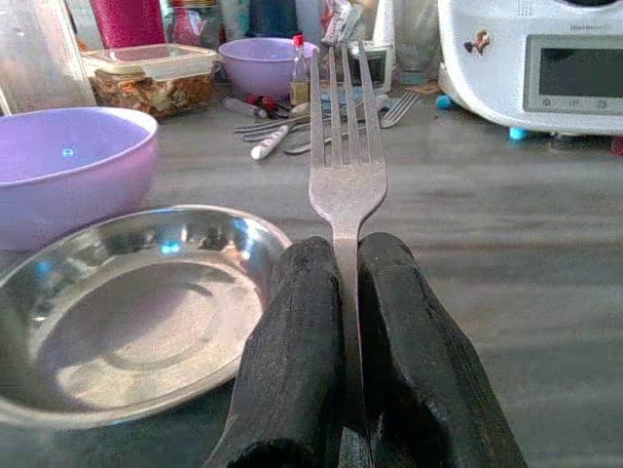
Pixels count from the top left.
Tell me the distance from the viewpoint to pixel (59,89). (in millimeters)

358 millimeters.

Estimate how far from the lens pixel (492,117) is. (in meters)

0.386 meters.

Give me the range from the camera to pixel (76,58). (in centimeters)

35.8 centimeters.

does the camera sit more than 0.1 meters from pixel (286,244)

Yep.

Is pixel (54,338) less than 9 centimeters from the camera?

Nope.

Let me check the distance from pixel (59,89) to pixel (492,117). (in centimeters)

41.2 centimeters.

